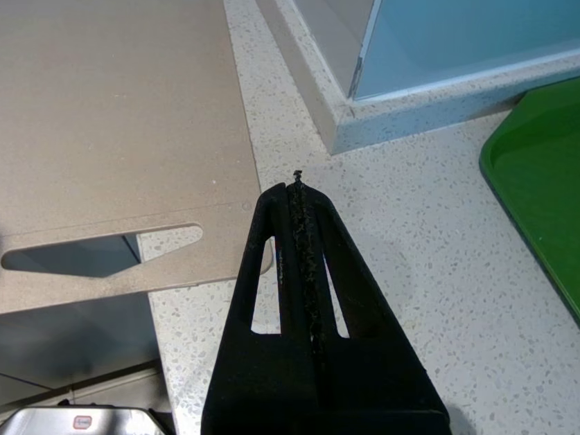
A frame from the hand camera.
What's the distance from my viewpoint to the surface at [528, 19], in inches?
About 12.7 in from the camera.

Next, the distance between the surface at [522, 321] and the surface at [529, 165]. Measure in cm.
I get 13.3 cm.

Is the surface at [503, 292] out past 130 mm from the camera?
Yes.

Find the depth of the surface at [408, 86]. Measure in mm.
Close to 345 mm.

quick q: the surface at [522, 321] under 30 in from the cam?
Yes.

